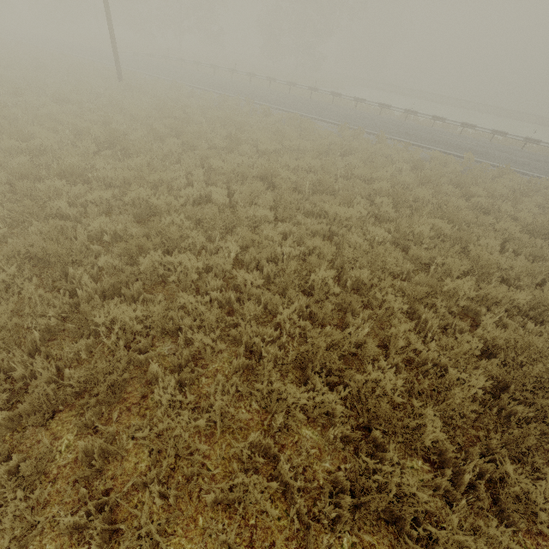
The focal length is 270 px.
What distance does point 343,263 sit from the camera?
5656mm

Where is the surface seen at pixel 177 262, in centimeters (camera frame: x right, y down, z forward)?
(-167, -20, 472)

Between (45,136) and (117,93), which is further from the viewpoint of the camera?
(117,93)

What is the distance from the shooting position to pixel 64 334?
3.83 meters

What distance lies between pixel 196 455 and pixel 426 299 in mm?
4339

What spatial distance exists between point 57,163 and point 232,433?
25.6 feet

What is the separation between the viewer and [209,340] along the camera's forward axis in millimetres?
3457

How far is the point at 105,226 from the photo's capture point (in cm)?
530

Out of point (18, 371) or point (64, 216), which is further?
point (64, 216)

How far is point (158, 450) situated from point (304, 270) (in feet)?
10.9

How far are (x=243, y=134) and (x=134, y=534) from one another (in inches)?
489

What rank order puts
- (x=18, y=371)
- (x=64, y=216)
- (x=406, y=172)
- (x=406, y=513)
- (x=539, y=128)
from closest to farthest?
1. (x=406, y=513)
2. (x=18, y=371)
3. (x=64, y=216)
4. (x=406, y=172)
5. (x=539, y=128)

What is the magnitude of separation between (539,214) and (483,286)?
6.98 metres

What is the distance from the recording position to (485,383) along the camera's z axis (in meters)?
3.61

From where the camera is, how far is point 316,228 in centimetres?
664

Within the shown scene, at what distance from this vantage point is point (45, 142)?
7434 mm

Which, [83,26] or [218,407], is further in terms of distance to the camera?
[83,26]

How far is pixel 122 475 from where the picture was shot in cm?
276

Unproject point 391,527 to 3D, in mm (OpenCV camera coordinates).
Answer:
(1174, 2533, 2752)

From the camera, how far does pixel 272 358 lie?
11.4 ft

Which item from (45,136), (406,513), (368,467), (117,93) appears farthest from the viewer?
(117,93)

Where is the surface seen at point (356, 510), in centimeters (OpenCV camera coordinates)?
(81, 233, 271)
